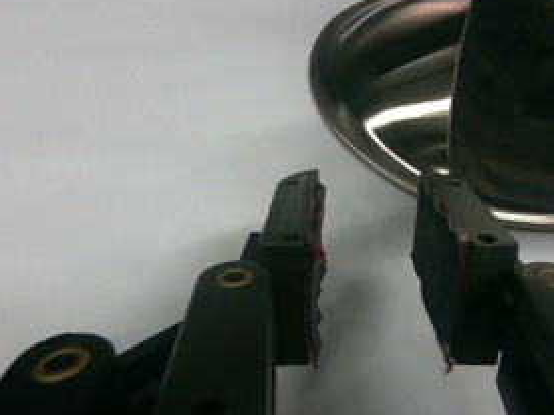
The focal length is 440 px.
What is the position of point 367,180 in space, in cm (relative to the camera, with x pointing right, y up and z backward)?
(3.1, 0.9, -14.5)

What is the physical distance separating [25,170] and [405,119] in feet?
0.42

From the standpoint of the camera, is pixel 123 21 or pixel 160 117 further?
pixel 123 21

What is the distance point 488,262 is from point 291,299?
32 mm

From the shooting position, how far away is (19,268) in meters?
0.13

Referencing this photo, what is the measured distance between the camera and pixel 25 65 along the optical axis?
180 millimetres

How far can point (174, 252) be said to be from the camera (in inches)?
5.14

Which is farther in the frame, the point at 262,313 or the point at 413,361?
the point at 413,361

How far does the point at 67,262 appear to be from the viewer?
130 millimetres

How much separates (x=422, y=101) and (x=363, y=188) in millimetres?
47

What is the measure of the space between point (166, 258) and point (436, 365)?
7.9cm

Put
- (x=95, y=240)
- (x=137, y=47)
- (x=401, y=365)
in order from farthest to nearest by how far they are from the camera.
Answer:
(x=137, y=47) > (x=95, y=240) > (x=401, y=365)

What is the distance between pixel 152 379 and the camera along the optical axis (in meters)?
0.06

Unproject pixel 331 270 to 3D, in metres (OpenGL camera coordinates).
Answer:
(0.016, -0.018, -0.126)

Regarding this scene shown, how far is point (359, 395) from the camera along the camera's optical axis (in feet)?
0.35

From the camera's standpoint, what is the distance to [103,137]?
157 mm

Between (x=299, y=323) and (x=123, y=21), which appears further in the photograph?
(x=123, y=21)

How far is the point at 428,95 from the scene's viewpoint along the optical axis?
16.2cm

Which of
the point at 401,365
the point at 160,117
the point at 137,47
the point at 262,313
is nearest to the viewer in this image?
the point at 262,313

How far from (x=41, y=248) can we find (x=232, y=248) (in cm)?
5.4

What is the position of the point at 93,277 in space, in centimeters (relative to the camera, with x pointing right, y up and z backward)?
(-5.0, -1.9, -12.7)

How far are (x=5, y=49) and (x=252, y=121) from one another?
108 millimetres

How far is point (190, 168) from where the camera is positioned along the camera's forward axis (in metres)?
0.15
